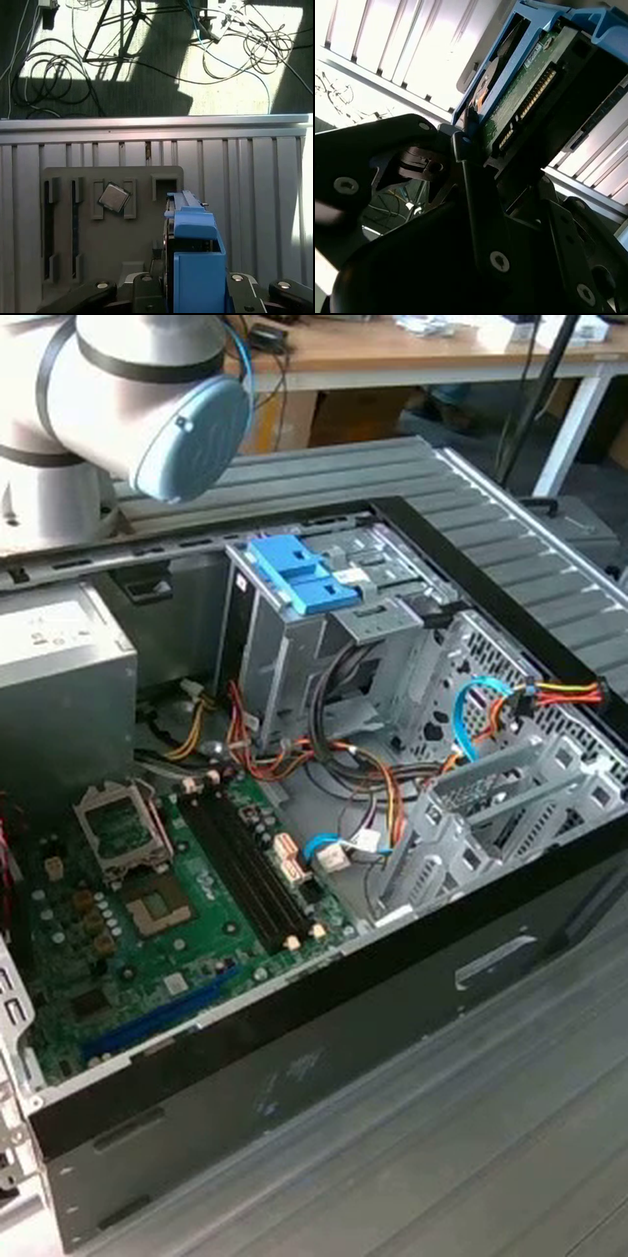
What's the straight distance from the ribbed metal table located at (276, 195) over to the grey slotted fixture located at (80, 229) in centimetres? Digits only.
30.4

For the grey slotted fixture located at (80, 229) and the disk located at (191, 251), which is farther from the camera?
grey slotted fixture

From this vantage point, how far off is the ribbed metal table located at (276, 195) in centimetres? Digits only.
39.6

